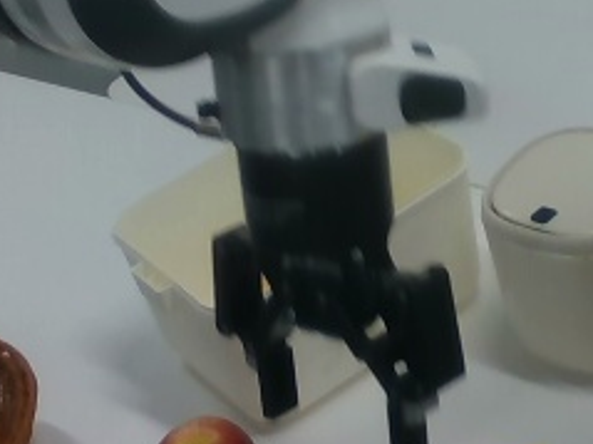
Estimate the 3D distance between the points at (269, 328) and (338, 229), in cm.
9.0
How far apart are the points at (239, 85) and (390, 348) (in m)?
0.151
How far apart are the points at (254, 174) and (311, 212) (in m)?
0.033
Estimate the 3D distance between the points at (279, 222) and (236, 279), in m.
0.091
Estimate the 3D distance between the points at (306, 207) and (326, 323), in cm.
7.5
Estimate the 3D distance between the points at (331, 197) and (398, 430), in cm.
12.4
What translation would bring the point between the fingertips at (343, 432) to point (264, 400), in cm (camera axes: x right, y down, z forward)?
-4.3, -1.3, 2.0
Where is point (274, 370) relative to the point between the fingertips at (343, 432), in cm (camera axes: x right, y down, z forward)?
-3.7, -3.0, 1.7
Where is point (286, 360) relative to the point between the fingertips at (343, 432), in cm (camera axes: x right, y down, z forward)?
-3.1, -3.4, 2.3
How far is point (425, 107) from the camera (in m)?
0.700
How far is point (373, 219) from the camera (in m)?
0.721
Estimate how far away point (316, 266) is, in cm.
74.4
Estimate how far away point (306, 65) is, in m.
0.679
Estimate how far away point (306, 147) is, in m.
0.706
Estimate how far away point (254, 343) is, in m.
0.793
